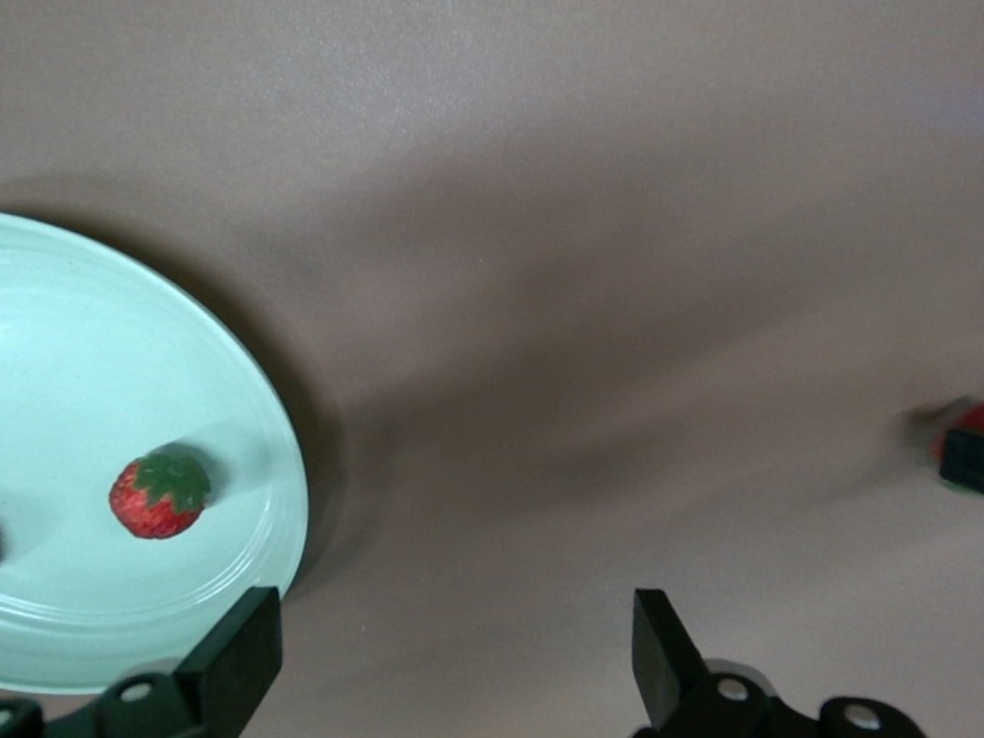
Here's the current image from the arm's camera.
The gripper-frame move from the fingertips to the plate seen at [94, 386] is 14 centimeters left, 5 centimeters up and 6 centimeters forward.
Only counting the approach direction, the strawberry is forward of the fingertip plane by 5 centimeters.
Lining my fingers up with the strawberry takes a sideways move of 11 centimeters left.
